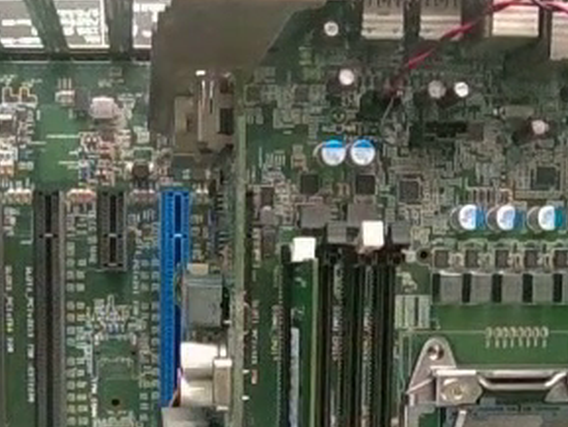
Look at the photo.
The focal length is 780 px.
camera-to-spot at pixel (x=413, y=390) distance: 0.265 m
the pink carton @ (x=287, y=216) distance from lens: Pink carton not found
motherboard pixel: (x=59, y=128)
